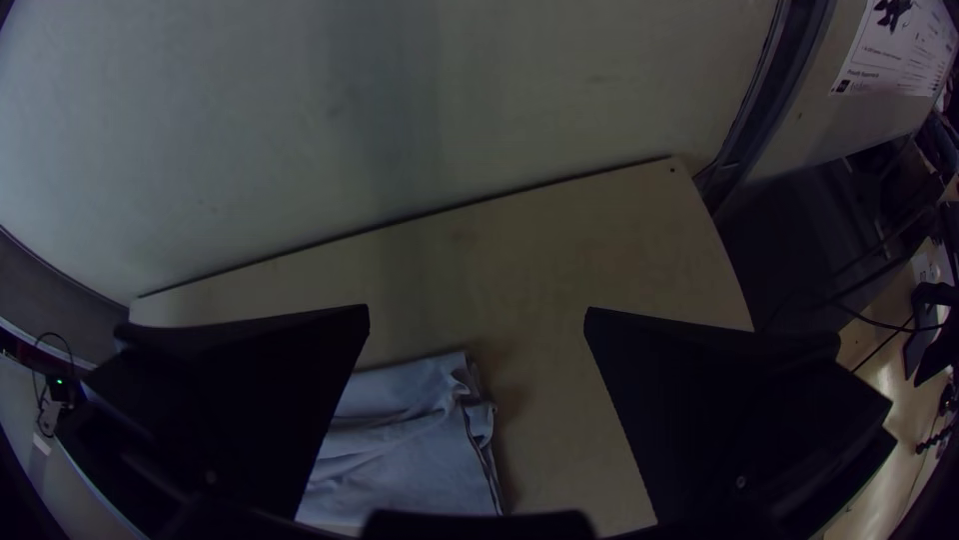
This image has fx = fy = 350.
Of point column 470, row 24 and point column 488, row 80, point column 488, row 80 is lower.
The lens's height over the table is 36.4 cm.
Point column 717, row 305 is 0.0 cm above the table.
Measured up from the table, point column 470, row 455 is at 1.6 cm.
